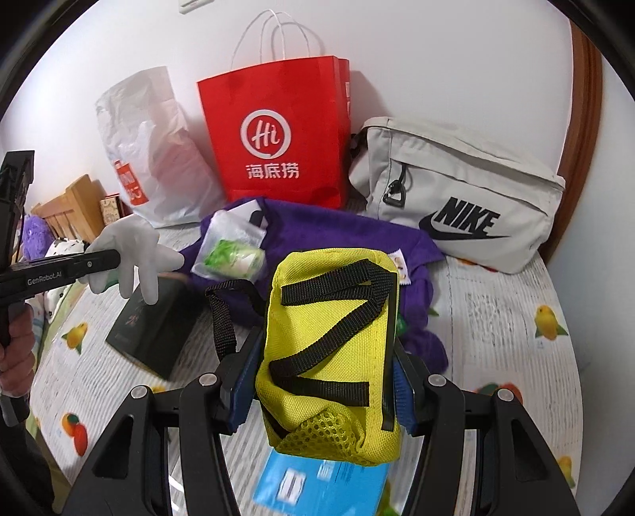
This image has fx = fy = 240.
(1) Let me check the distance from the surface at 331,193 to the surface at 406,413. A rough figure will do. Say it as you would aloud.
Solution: thirty-seven centimetres
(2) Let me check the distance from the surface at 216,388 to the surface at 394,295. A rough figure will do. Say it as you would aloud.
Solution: eight centimetres
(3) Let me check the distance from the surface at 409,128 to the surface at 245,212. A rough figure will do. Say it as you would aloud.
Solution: twenty-eight centimetres
